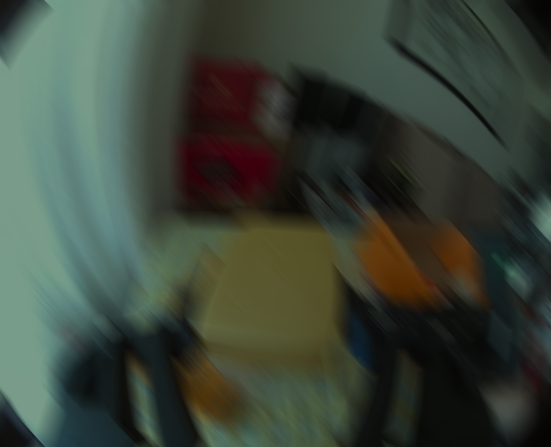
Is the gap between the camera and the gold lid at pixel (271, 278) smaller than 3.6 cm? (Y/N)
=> N
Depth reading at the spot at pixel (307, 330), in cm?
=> About 6.9 cm
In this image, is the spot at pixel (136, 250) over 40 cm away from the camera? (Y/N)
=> N
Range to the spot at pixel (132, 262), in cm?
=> About 33.7 cm
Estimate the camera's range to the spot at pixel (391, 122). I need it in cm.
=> About 92.6 cm
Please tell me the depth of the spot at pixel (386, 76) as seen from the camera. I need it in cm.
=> About 83.2 cm
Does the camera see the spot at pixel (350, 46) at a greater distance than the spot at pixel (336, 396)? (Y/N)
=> Y
